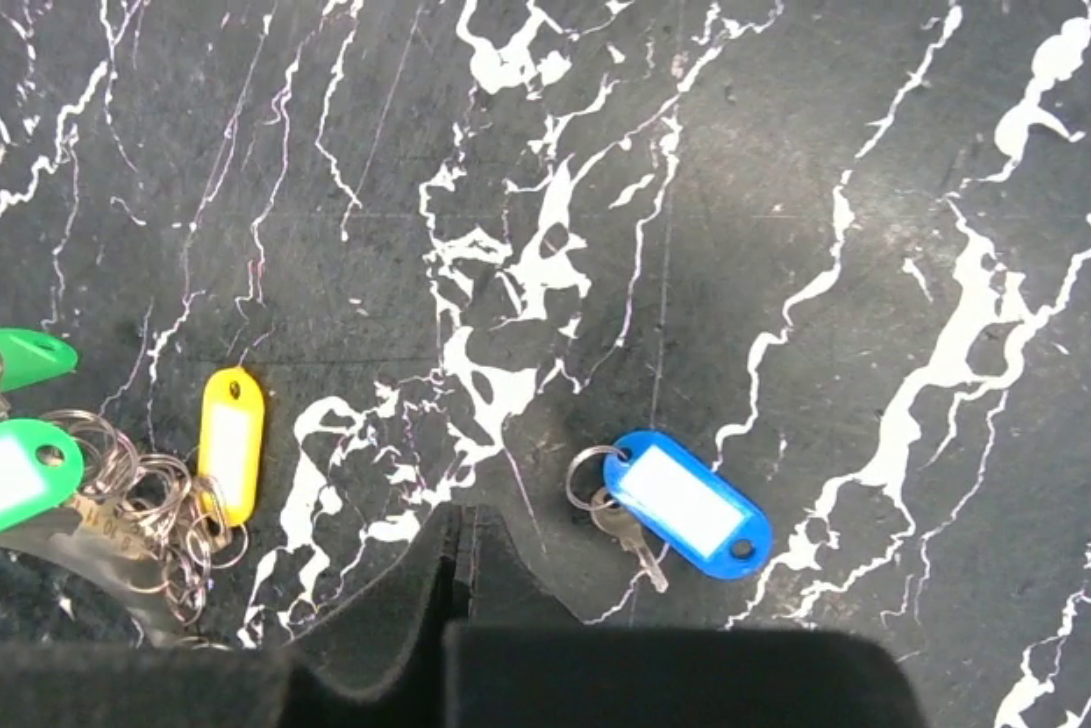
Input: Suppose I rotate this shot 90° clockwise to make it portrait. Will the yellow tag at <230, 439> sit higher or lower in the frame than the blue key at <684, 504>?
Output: higher
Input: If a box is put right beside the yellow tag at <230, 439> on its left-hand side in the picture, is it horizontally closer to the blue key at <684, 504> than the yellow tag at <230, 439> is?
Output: no
